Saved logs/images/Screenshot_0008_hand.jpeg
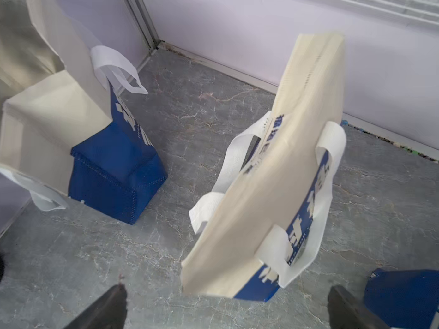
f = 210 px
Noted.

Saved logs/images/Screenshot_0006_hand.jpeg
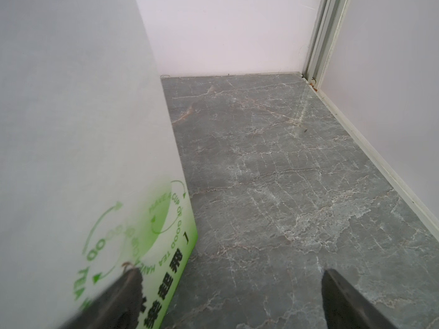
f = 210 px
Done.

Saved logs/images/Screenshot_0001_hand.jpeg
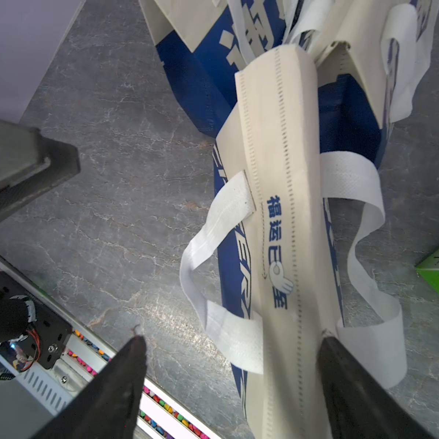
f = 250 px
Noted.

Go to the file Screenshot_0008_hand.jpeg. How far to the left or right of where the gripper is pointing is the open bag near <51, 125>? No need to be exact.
7 in left.
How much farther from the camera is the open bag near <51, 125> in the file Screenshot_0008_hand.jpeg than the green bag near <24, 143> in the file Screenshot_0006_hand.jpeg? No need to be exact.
7 in.
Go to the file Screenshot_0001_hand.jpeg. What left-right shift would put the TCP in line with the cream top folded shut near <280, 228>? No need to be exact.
1 in right.
